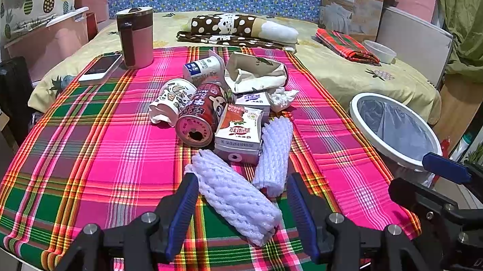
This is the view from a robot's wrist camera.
<question>If this photo were mirrored left to right, would the pink tumbler located at (134, 22) end up on the left half?
A: yes
B: no</question>
<answer>B</answer>
<question>Scanning the photo from top to bottom, do you reach the pink tumbler located at (134, 22) before the red can located at (196, 124)?
A: yes
B: no</question>
<answer>A</answer>
<question>Does the pink tumbler located at (134, 22) fall inside the right half of the frame?
A: yes
B: no</question>
<answer>B</answer>
